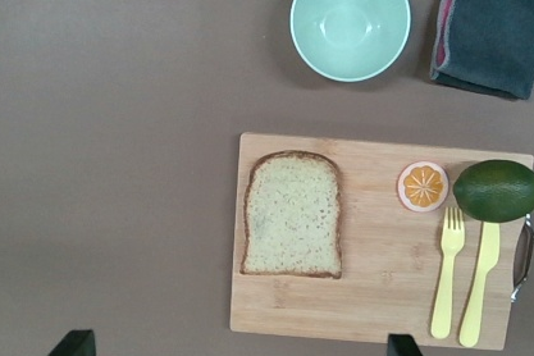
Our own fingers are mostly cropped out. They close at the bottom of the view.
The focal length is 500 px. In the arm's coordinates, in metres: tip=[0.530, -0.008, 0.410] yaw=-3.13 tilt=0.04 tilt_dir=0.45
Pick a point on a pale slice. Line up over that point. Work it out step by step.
Pale slice: pixel (293, 190)
Where the gripper would land: (278, 172)
Offset right in the picture: about 0.017 m
Offset up in the picture: about -0.019 m
Picture right, in the arm's axes = (cos(yaw), sin(yaw)) = (cos(-3.13), sin(-3.13)) = (-1.000, -0.012)
Picture up, in the arm's axes = (-sin(yaw), cos(yaw)) = (0.012, -1.000)
Move = offset right * picture right + offset up * picture up = 0.017 * (-1.000, -0.012) + (-0.019) * (0.012, -1.000) = (-0.017, 0.019) m
Goal = tip + move = (0.530, -0.008) + (-0.017, 0.019) = (0.513, 0.011) m
Distance to move = sqrt((-0.017)^2 + 0.019^2) = 0.025 m
Lined up before moving (within 0.02 m)? 0.025 >= 0.02, so no
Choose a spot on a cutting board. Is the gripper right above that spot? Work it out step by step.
Cutting board: pixel (382, 295)
Where the gripper would land: (278, 172)
Offset right in the picture: about 0.119 m
Offset up in the picture: about -0.148 m
Picture right, in the arm's axes = (cos(yaw), sin(yaw)) = (cos(-3.13), sin(-3.13)) = (-1.000, -0.012)
Picture up, in the arm's axes = (-sin(yaw), cos(yaw)) = (0.012, -1.000)
Move = offset right * picture right + offset up * picture up = 0.119 * (-1.000, -0.012) + (-0.148) * (0.012, -1.000) = (-0.121, 0.147) m
Goal = tip + move = (0.530, -0.008) + (-0.121, 0.147) = (0.409, 0.139) m
Distance to move = sqrt((-0.121)^2 + 0.147^2) = 0.190 m
Lined up (within 0.02 m)? 0.190 >= 0.02, so no
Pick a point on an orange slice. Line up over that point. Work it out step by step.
Orange slice: pixel (421, 182)
Where the gripper would land: (278, 172)
Offset right in the picture: about 0.160 m
Offset up in the picture: about -0.013 m
Picture right, in the arm's axes = (cos(yaw), sin(yaw)) = (cos(-3.13), sin(-3.13)) = (-1.000, -0.012)
Picture up, in the arm's axes = (-sin(yaw), cos(yaw)) = (0.012, -1.000)
Move = offset right * picture right + offset up * picture up = 0.160 * (-1.000, -0.012) + (-0.013) * (0.012, -1.000) = (-0.160, 0.011) m
Goal = tip + move = (0.530, -0.008) + (-0.160, 0.011) = (0.370, 0.003) m
Distance to move = sqrt((-0.160)^2 + 0.011^2) = 0.160 m
Lined up before moving (within 0.02 m)? 0.160 >= 0.02, so no
